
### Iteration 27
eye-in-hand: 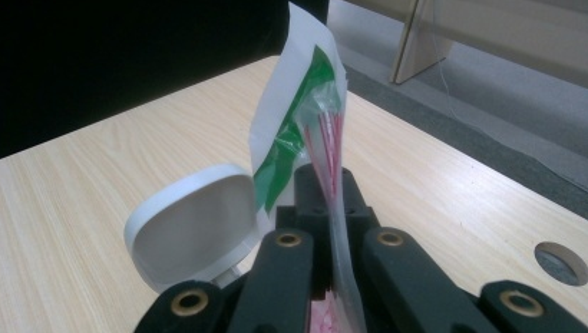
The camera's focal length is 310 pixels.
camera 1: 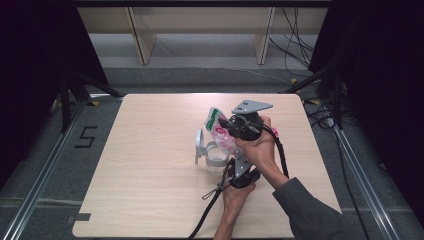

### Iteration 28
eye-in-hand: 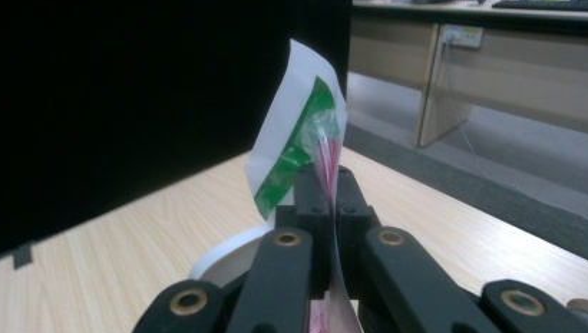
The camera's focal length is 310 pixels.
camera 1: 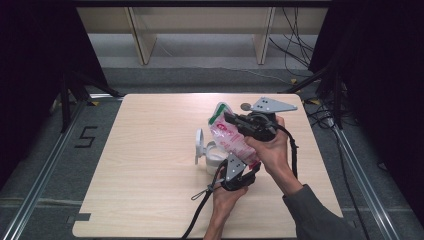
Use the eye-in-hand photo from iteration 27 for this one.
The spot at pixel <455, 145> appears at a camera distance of 150.8 cm.
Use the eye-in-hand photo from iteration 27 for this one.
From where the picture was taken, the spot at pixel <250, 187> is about 17.6 cm away.
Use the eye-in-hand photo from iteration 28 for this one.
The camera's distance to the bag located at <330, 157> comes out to 9.9 cm.
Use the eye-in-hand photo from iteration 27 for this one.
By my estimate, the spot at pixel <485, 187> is 39.8 cm from the camera.
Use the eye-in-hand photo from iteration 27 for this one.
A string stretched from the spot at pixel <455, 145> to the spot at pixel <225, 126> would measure 136.4 cm.
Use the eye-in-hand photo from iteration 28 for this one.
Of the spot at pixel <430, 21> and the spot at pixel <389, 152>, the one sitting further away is the spot at pixel <389, 152>.
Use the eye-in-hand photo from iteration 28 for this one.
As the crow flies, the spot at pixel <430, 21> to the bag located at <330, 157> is 174.5 cm.
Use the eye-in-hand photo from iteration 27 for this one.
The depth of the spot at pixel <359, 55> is 213.3 cm.
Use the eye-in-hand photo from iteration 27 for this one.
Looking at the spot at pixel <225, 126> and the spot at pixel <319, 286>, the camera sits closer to the spot at pixel <319, 286>.
